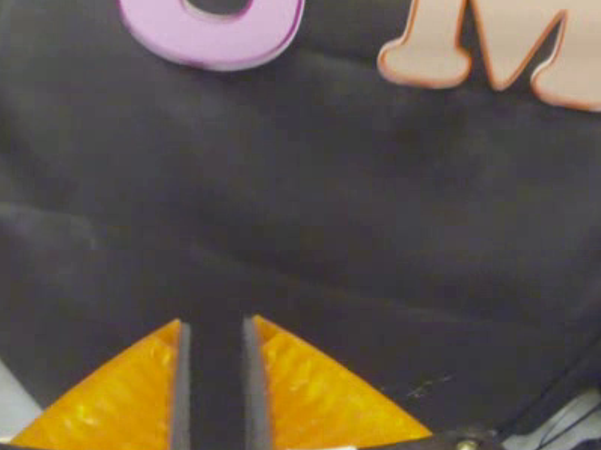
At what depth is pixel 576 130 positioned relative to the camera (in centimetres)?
58.5

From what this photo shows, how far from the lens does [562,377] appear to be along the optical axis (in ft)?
2.830

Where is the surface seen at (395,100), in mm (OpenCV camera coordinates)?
(127, -176, 591)

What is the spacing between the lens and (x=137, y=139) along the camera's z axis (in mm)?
645

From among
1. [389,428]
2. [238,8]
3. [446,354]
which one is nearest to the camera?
[389,428]

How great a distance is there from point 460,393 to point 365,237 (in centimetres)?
47.0

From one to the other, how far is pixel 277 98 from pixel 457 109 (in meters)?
0.240

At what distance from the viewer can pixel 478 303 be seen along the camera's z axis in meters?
0.744

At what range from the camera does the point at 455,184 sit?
2.117ft

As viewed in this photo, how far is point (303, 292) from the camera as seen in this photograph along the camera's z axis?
0.749 metres

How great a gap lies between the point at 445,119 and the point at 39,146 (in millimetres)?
600

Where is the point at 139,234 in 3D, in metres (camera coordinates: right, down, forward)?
(-0.247, 0.021, 0.713)

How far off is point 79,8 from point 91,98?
153 millimetres

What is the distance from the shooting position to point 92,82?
0.607 meters

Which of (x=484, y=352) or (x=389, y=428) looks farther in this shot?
(x=484, y=352)

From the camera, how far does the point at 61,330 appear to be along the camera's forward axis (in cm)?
81.5

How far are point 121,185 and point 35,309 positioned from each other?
1.191 feet

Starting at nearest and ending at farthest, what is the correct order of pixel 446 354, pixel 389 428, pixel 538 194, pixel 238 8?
1. pixel 389 428
2. pixel 238 8
3. pixel 538 194
4. pixel 446 354

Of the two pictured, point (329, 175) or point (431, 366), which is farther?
point (431, 366)

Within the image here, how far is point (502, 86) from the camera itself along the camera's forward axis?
22.15 inches

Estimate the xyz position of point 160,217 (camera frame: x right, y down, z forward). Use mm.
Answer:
(-209, -10, 700)

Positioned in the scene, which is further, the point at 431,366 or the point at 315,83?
the point at 431,366

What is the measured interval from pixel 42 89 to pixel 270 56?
35.1cm
